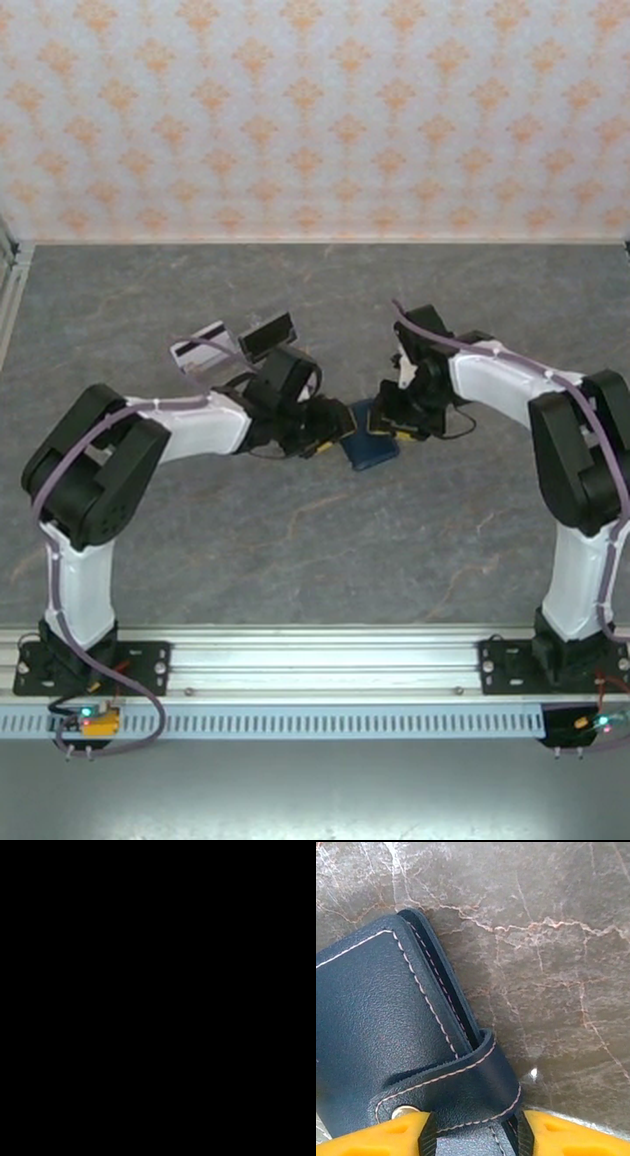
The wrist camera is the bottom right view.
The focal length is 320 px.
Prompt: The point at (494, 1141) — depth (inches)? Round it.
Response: 4 inches

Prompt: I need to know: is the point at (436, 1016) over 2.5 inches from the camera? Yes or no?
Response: yes

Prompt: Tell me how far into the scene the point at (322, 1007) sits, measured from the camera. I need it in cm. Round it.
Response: 9 centimeters

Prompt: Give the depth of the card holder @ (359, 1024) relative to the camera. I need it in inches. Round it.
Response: 4 inches

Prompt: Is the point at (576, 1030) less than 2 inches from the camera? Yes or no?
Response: no

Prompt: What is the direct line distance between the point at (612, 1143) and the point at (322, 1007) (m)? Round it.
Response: 0.08 meters

